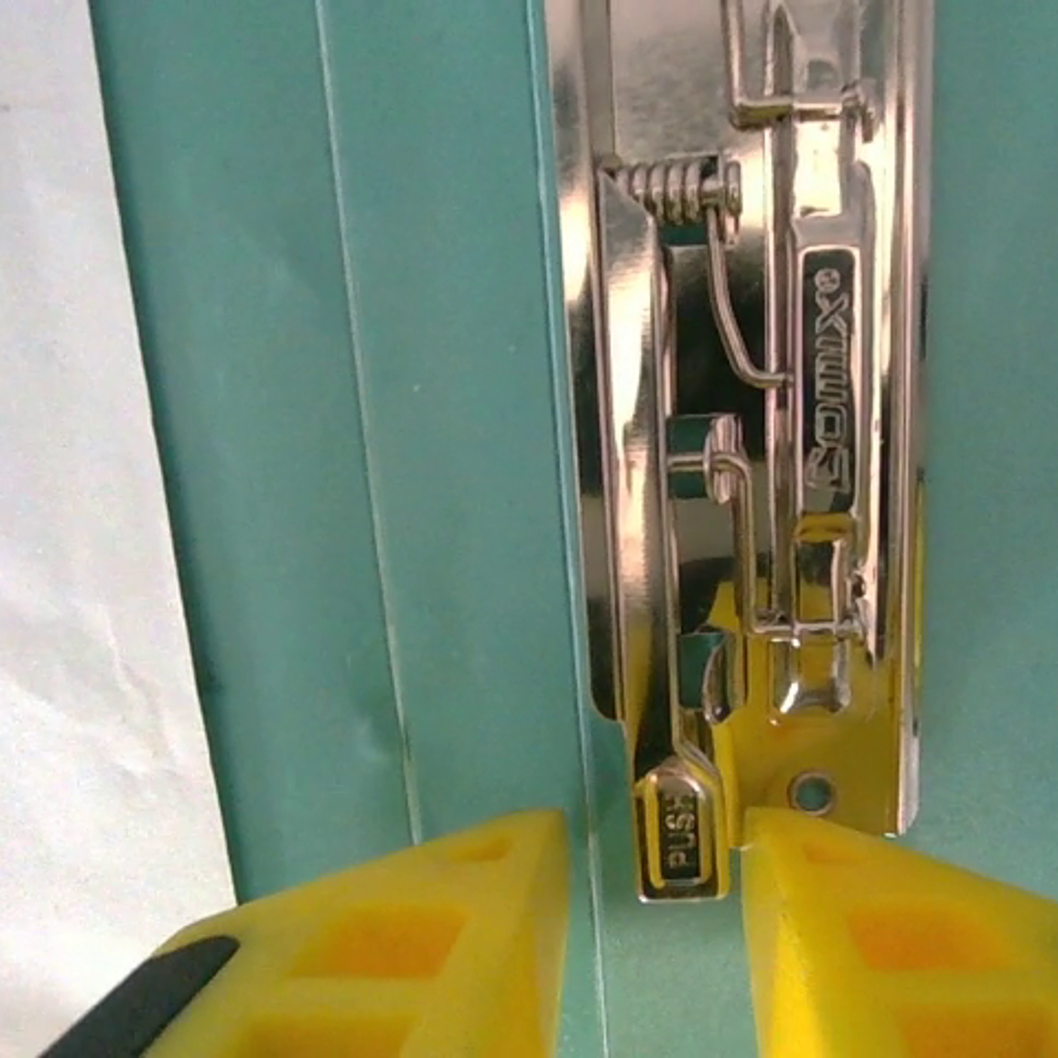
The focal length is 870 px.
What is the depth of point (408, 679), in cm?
9.3
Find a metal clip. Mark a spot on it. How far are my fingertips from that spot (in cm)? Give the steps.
Where the fingertips would meet: at (655, 855), depth ≈ 9.3 cm
Metal clip: at (748, 263), depth ≈ 8.0 cm
Ahead = object depth − fingertip depth = 8.0 − 9.3 = -1.3 cm
Right of the fingertips ≈ 0.8 cm
Down from the fingertips ≈ -6.0 cm
Total distance = √(ahead² + right² + down²) = √((-1.3)² + 0.8² + (-6.0)²) = 6.2 cm
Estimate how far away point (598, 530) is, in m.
0.085
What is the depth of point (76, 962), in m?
0.101
